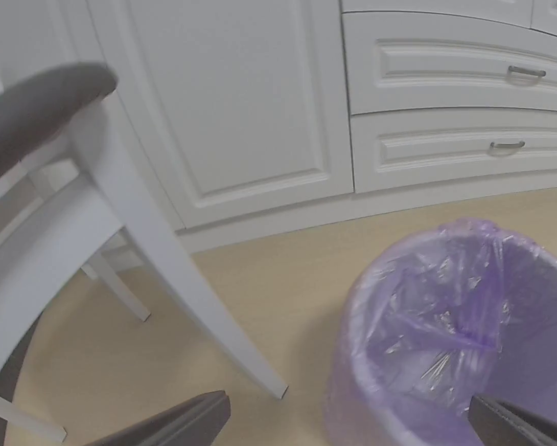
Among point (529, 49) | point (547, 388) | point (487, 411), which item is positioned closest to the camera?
point (487, 411)

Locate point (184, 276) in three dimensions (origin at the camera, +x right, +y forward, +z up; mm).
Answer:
(-71, 196, -38)

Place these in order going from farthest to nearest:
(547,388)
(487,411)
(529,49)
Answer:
(529,49)
(547,388)
(487,411)

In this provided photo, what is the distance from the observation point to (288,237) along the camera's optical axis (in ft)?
2.157

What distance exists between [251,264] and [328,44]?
46.9 centimetres

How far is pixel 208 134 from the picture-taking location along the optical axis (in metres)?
0.507

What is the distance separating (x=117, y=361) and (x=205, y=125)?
50.9 centimetres

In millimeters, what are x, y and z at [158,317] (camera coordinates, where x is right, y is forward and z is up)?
(-276, 562, -200)

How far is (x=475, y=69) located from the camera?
1.295 feet

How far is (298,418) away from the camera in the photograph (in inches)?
12.85

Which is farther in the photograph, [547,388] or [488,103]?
[488,103]

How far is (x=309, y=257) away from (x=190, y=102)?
391 millimetres

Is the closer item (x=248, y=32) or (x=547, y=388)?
(x=547, y=388)

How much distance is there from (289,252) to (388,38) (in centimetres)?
47.6

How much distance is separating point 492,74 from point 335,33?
0.327 m

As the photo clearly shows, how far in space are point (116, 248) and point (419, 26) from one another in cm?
82.5

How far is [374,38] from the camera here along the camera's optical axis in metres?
0.391

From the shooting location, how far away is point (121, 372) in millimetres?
471

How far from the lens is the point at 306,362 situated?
1.299 feet

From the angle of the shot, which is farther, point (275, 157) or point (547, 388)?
point (275, 157)

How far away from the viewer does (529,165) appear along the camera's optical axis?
20.23 inches

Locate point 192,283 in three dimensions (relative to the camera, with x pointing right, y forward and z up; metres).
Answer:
(-0.067, 0.203, -0.045)

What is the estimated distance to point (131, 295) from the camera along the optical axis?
53.4cm
